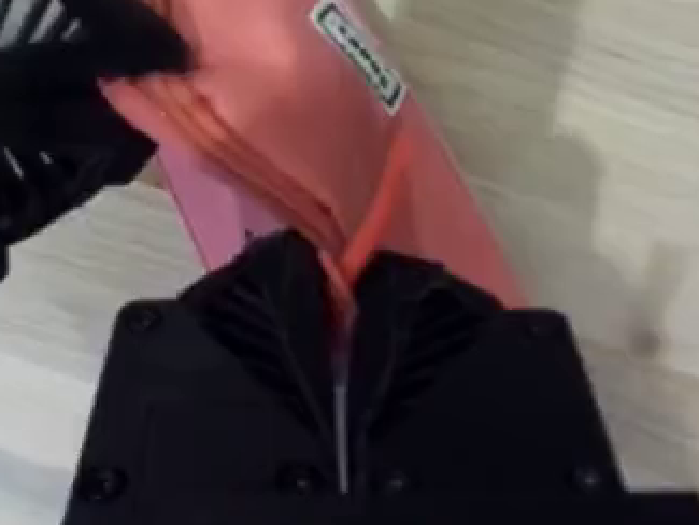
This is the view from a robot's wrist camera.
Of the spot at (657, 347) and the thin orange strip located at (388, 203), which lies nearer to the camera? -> thin orange strip located at (388, 203)
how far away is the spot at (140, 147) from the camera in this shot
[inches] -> 7.9
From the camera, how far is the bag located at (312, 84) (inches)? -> 7.7
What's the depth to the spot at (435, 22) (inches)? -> 10.5
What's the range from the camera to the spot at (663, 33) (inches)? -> 10.3
